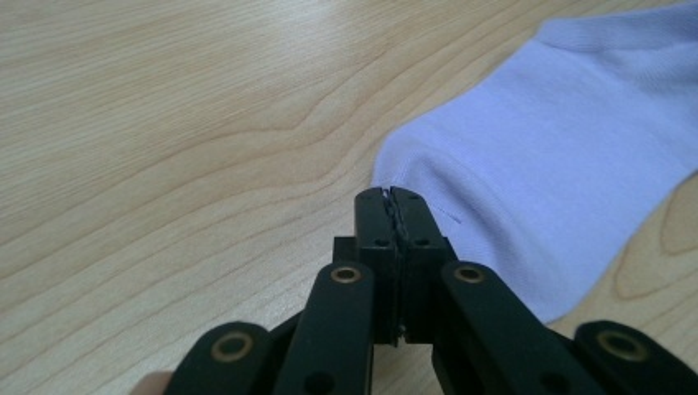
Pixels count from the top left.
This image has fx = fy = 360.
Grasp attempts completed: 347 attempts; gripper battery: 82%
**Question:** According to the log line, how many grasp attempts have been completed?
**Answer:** 347 grasp attempts have been completed.

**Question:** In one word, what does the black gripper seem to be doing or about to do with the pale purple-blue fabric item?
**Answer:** Grasping

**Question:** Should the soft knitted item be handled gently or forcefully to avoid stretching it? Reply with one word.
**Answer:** Gently

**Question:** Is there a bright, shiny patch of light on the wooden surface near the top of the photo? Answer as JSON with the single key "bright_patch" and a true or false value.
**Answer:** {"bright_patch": true}

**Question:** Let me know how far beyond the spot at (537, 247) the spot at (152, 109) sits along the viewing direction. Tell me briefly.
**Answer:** The depth of the spot at (152, 109) exceeds that of the spot at (537, 247) by 0.038 m.

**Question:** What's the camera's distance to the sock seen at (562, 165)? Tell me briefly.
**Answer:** The distance from the camera to the sock seen at (562, 165) is 0.125 m.

